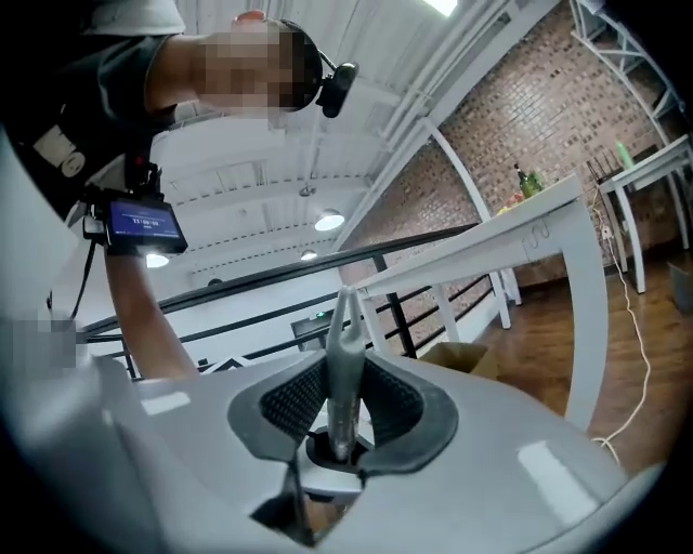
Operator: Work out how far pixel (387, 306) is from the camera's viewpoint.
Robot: approximately 1.01 m
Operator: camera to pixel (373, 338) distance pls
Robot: approximately 0.78 m
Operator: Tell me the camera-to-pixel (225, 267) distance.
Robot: approximately 4.16 m
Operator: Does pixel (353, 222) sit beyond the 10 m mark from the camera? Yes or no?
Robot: no
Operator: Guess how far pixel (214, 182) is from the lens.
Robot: approximately 2.01 m
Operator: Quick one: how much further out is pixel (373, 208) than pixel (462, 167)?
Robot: approximately 1.94 m
